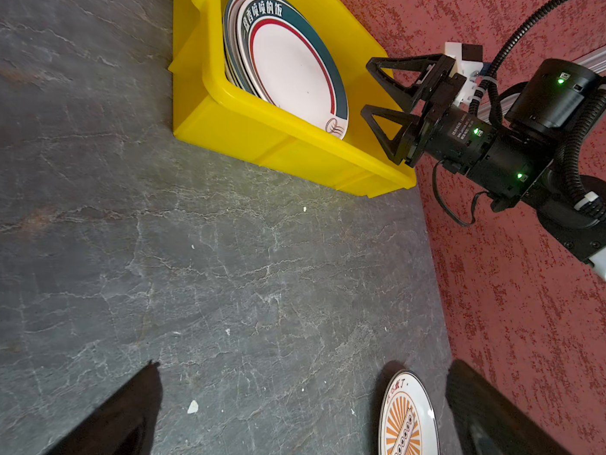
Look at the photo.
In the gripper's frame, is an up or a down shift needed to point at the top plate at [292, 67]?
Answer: up
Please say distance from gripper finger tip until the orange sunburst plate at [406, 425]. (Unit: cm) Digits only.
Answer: 44.2
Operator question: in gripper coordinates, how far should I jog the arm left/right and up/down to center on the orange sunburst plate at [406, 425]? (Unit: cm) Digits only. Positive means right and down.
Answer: [15.1, 37.0]
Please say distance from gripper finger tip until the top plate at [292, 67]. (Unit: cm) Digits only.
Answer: 36.9
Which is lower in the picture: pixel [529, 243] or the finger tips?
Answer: the finger tips
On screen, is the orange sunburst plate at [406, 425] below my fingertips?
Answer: yes
